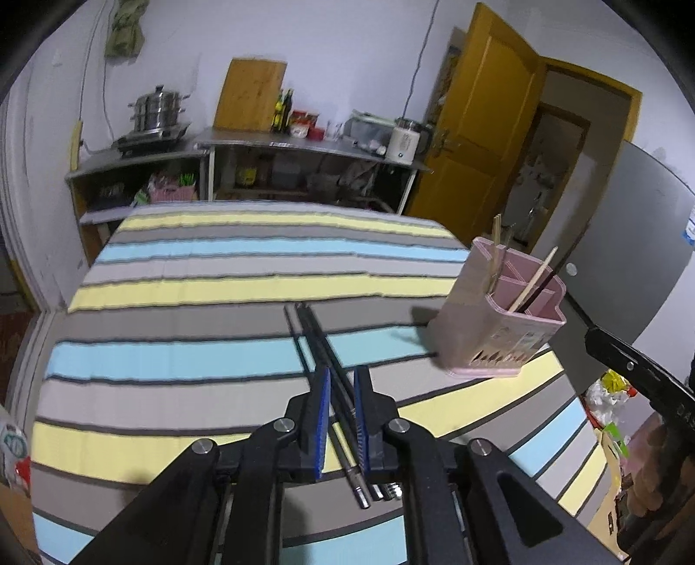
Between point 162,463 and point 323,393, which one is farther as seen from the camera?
point 162,463

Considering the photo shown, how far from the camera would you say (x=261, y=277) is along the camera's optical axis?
34.9 centimetres

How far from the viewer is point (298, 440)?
0.073 m

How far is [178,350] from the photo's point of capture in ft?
0.775

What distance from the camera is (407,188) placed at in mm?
1330

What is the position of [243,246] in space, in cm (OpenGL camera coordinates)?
(-15.9, 9.0, -39.2)

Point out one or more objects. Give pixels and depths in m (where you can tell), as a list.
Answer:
- striped cloth [216, 277]: 0.326 m
- grey panel [629, 225]
- yellow door [478, 121]: 1.189 m
- pink utensil holder [498, 323]: 0.242 m

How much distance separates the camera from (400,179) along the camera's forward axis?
141.9 centimetres

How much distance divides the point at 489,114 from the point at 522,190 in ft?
7.696

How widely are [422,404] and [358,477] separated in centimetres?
10.6

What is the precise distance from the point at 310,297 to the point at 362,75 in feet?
5.163

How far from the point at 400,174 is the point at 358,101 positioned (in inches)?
21.13

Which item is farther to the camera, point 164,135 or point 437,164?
point 437,164

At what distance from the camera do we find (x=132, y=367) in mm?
202

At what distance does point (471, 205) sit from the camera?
5.538 ft

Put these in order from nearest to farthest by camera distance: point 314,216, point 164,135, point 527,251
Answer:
point 314,216, point 164,135, point 527,251

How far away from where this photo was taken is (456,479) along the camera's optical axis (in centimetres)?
6.0

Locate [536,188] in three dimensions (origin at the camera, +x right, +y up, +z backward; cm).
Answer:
(283.1, 168.8, -289.0)
